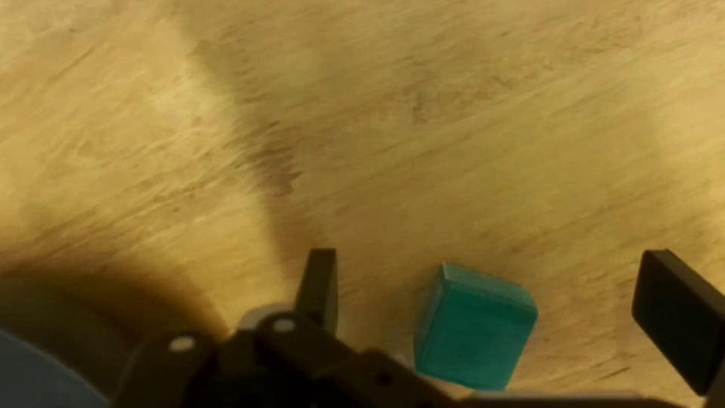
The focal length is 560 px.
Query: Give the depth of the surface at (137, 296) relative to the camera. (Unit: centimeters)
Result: 21.3 centimeters
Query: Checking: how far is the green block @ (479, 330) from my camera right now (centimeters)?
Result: 18.2 centimeters
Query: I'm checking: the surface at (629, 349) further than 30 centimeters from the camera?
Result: No
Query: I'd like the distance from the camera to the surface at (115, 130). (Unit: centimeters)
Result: 20.1 centimeters
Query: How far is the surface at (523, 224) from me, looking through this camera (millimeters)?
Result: 197 millimeters
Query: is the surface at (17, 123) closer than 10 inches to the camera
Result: Yes
